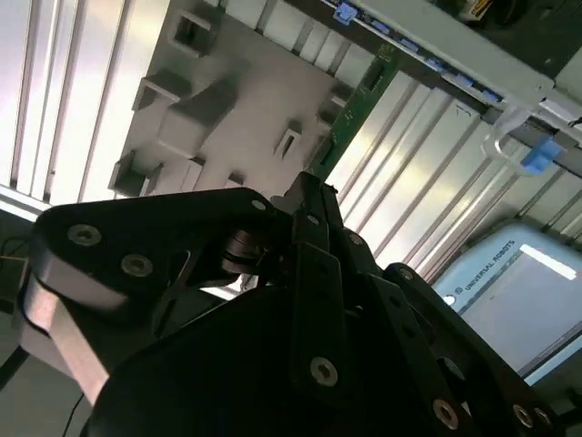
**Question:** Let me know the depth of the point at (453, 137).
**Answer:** approx. 381 millimetres

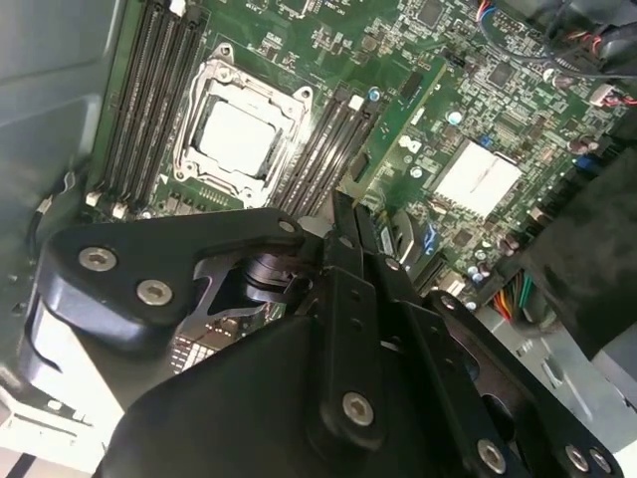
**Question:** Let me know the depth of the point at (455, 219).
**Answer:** approx. 295 millimetres

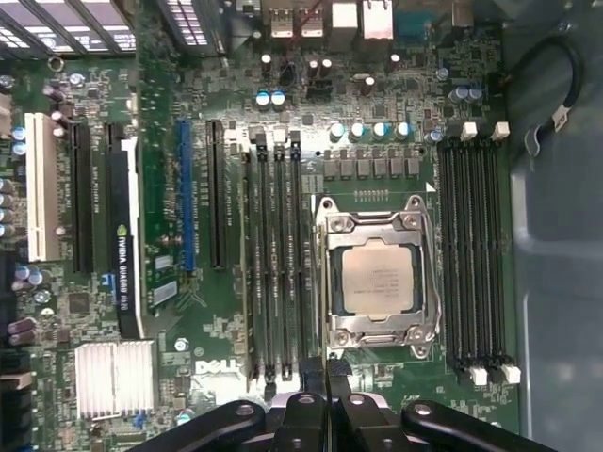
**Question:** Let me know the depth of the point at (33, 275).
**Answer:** approx. 217 millimetres

